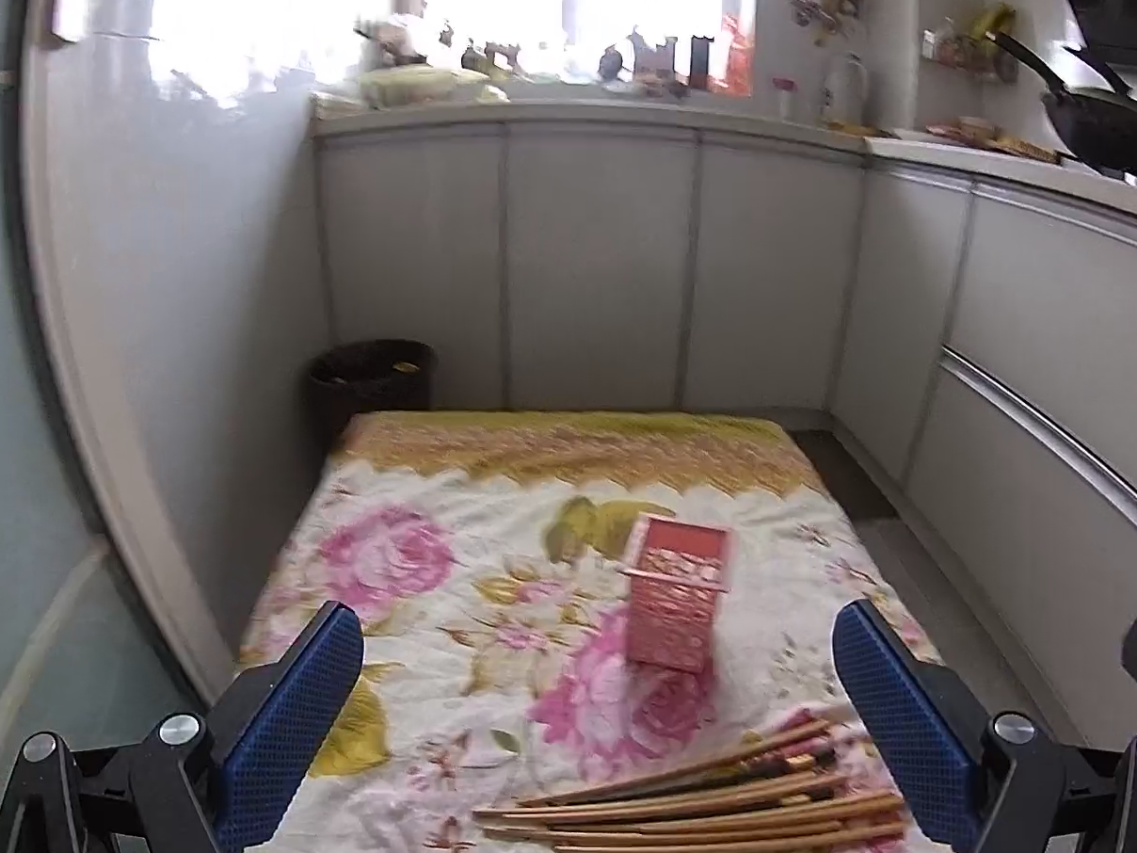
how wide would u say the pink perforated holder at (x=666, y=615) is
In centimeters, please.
6.6 centimeters

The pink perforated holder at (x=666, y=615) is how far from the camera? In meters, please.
0.426 meters

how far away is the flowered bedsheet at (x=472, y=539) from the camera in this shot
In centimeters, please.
58.2 centimeters

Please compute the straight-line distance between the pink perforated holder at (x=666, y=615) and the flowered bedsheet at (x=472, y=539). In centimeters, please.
24.2 centimeters

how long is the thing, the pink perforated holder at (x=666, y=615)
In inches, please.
4.7 inches

